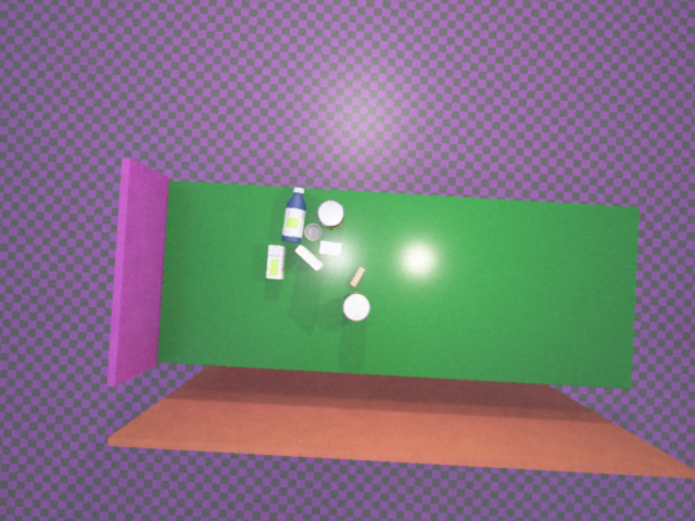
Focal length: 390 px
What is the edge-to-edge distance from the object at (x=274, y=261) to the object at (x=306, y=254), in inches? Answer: 2in
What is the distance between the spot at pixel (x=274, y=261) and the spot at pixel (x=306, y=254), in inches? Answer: 5in
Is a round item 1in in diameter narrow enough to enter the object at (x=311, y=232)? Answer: yes
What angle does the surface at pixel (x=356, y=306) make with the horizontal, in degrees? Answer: 0 degrees
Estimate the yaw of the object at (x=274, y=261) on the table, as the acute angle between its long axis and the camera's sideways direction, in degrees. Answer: 85 degrees
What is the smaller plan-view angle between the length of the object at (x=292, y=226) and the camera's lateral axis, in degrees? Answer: 82 degrees
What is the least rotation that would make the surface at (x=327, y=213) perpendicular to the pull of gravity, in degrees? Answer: 0 degrees
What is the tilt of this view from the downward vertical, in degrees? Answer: 1 degree
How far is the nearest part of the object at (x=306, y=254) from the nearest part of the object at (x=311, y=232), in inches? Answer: 1in
